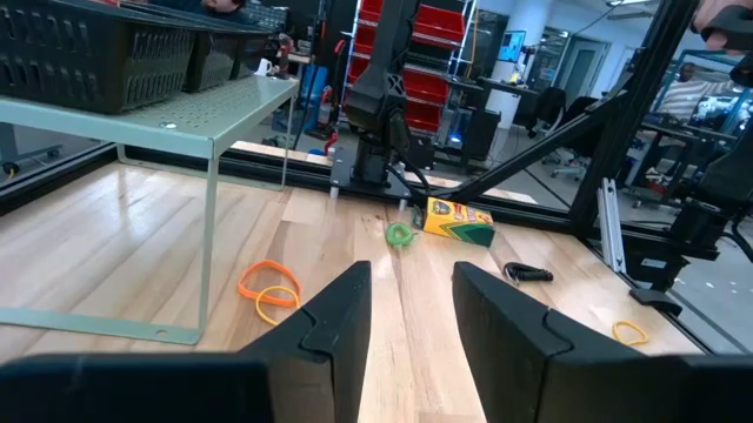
Question: how far r the fingers from the black basket at (95,58)
Give it in centimetres.
Answer: about 20.7 cm

